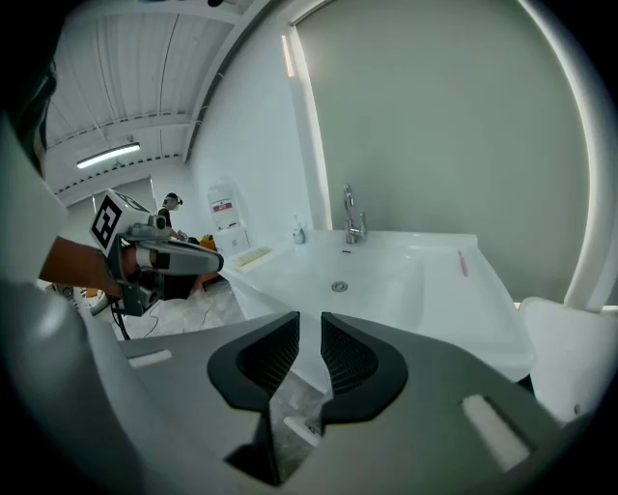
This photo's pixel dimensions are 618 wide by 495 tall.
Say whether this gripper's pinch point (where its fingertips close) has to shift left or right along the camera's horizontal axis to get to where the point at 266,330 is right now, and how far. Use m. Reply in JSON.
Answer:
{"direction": "left", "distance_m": 0.019}

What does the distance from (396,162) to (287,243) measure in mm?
708

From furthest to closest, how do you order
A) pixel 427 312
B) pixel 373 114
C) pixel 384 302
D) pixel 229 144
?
pixel 229 144 > pixel 373 114 > pixel 384 302 > pixel 427 312

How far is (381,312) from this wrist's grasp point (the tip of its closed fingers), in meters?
0.415

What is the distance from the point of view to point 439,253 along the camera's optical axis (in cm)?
41.9

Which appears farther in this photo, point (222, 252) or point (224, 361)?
point (222, 252)

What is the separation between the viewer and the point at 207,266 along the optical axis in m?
0.149

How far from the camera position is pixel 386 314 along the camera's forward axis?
15.47 inches

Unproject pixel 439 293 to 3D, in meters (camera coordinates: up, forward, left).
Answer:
(-0.120, 0.268, -0.306)

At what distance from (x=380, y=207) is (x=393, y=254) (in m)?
0.304

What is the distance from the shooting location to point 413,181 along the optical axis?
556mm

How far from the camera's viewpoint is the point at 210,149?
154.7 centimetres

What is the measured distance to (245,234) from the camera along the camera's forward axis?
1.472 meters

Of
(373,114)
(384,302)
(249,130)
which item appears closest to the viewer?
(384,302)

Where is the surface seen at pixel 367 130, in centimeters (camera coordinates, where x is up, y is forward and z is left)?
(56.6, 59.7, -28.5)

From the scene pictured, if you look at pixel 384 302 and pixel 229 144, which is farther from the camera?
pixel 229 144

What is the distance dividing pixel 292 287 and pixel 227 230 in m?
1.124

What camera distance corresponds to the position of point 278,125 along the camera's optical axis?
2.424ft

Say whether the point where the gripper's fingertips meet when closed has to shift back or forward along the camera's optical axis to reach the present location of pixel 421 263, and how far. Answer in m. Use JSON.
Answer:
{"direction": "forward", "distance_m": 0.302}

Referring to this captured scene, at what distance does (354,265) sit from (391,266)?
0.150 meters

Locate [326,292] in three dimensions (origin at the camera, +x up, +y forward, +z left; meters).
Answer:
(-0.204, 0.578, -0.067)

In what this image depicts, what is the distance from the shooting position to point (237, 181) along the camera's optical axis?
1273 mm

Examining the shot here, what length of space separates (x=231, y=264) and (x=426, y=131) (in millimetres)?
1076

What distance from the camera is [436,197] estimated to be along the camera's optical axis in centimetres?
51.2

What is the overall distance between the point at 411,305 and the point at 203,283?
2566 mm

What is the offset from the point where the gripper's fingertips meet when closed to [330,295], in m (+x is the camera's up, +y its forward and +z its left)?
(-0.156, 0.449, -0.087)
